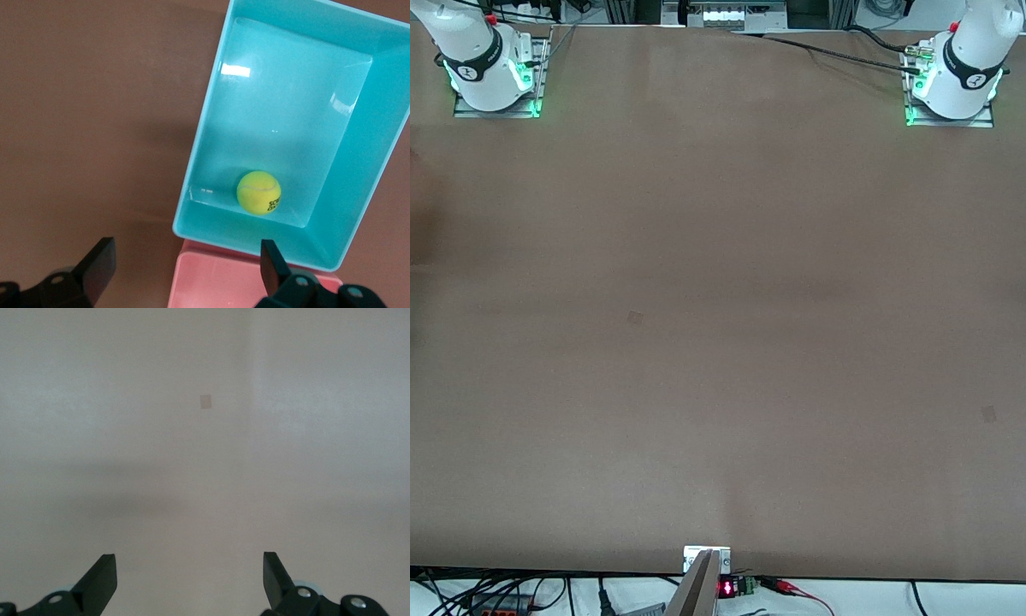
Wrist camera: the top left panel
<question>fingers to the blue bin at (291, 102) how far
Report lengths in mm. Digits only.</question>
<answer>304</answer>
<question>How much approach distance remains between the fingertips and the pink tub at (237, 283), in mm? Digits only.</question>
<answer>275</answer>
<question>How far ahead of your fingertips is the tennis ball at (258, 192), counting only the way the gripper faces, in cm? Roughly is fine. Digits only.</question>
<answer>20</answer>
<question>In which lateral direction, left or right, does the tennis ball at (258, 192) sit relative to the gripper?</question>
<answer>right</answer>
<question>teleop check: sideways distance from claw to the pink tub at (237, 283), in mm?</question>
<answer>right: 71</answer>
